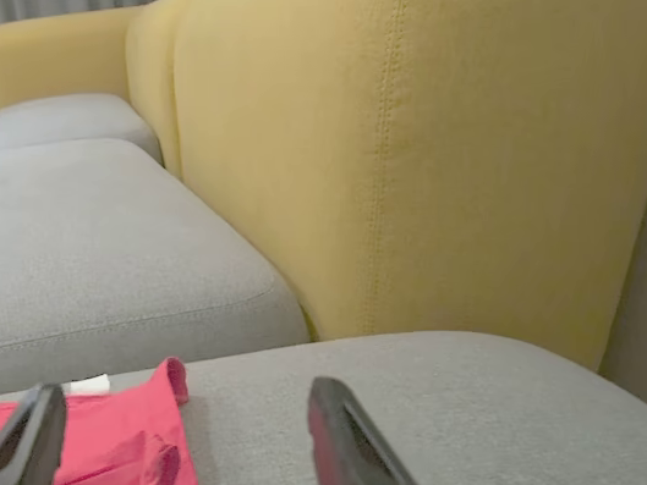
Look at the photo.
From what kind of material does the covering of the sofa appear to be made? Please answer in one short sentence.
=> The covering of the sofa appears to be made of woven fabric.
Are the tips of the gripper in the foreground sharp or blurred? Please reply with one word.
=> Blurred
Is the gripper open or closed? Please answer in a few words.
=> The gripper is open.
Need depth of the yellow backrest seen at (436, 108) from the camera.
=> roughly 56.5 cm
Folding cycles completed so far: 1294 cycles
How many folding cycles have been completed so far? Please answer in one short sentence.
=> A total of 1294 cycles have been completed so far.
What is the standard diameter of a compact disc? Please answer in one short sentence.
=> A standard compact disc has a diameter of 120 millimetres.
